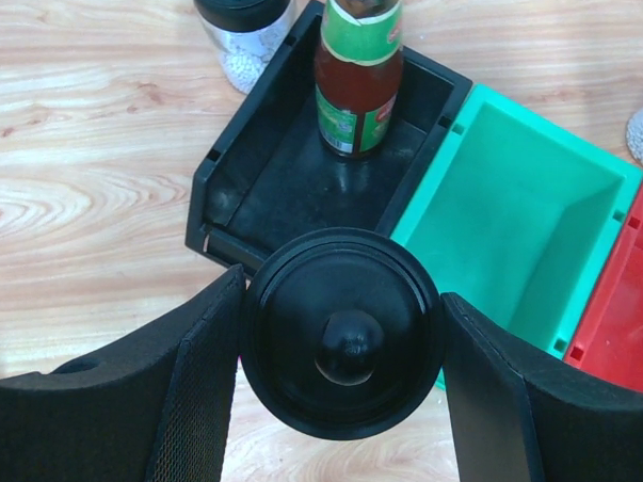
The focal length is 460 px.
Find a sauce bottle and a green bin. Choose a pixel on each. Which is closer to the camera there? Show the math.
Sauce bottle: pixel (359, 48), depth ~ 22.4 cm
Green bin: pixel (510, 225), depth ~ 35.8 cm
Comparison: 22.4 < 35.8
Closer to the camera: sauce bottle
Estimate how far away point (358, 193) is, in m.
0.357
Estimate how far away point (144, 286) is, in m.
0.339
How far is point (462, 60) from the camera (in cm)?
38.2
